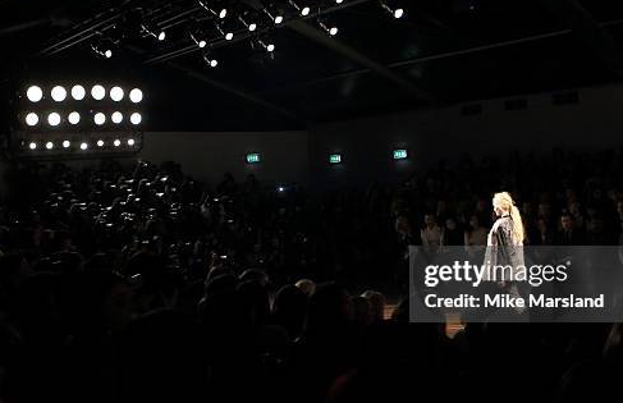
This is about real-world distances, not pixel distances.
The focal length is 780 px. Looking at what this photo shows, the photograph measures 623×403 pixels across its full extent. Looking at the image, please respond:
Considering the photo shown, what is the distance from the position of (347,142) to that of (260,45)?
8723 mm

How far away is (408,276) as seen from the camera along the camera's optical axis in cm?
1355

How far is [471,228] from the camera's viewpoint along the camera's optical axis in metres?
12.2

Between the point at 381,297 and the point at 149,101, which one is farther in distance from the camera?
the point at 149,101

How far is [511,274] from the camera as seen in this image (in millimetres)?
9856

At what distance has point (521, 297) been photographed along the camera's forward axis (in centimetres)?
988

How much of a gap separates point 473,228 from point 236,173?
11876 mm

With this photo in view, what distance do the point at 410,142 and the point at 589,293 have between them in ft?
33.5

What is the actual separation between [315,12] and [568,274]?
18.9 ft

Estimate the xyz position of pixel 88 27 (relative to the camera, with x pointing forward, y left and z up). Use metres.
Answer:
(14.99, 4.24, 3.31)

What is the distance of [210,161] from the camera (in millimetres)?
22473

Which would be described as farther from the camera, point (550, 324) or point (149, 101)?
point (149, 101)

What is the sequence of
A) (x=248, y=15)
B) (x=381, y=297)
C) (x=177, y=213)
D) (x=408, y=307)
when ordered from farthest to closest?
(x=177, y=213), (x=248, y=15), (x=381, y=297), (x=408, y=307)

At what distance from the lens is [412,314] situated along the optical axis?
417 cm

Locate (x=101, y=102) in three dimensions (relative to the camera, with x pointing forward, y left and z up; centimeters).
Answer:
(1728, 461, 216)

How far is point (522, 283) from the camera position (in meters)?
10.1

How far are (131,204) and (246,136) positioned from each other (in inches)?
299

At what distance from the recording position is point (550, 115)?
17.0m

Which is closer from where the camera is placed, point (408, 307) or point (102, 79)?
point (408, 307)

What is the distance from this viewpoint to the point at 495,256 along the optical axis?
986 cm

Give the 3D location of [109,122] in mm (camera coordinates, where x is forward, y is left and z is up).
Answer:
(17320, 4450, 1747)

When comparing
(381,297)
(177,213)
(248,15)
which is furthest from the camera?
(177,213)

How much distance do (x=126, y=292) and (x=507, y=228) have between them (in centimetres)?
686
